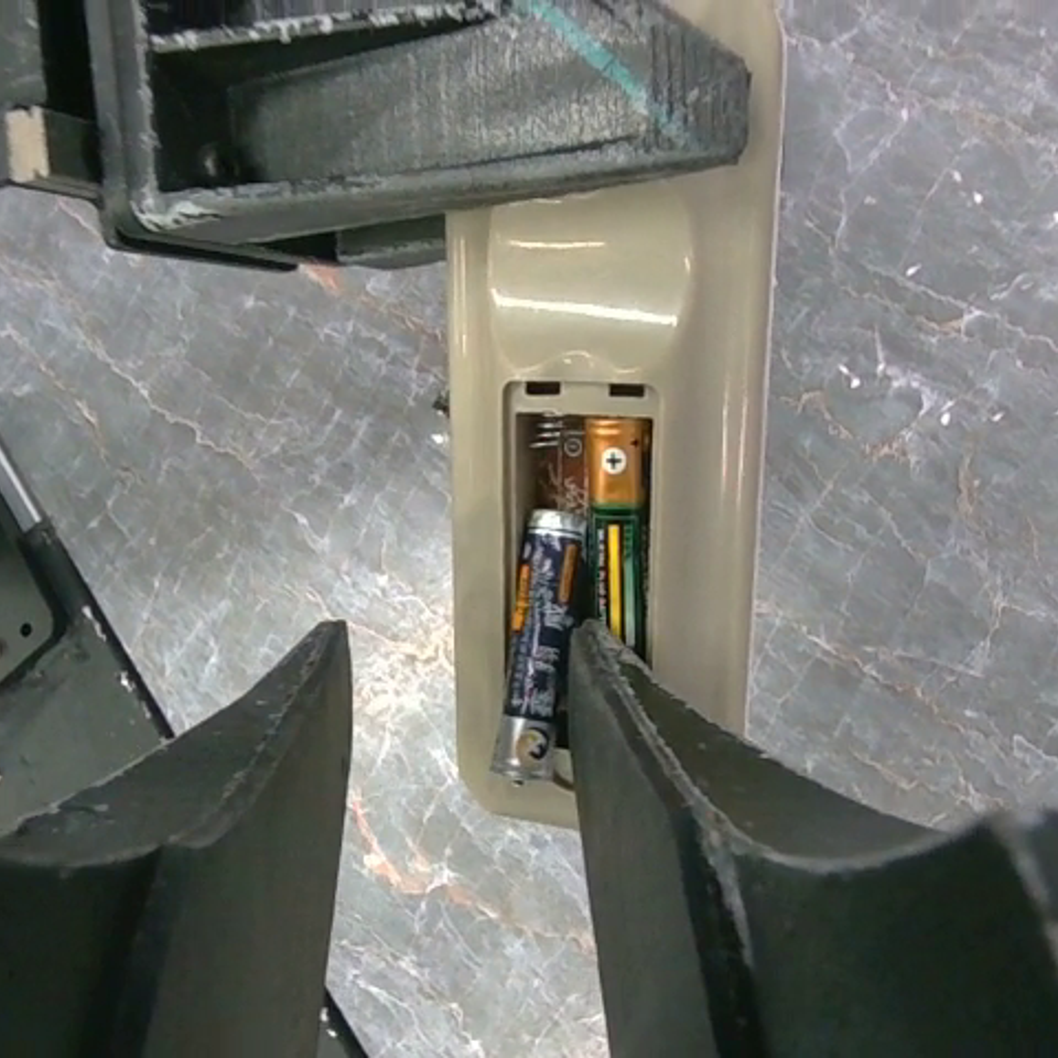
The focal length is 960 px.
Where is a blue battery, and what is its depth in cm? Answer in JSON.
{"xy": [543, 618], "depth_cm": 14.7}
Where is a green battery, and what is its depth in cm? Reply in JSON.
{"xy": [616, 435], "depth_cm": 14.0}
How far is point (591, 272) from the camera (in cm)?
13.4
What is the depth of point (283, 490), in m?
0.388
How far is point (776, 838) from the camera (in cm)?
6.9
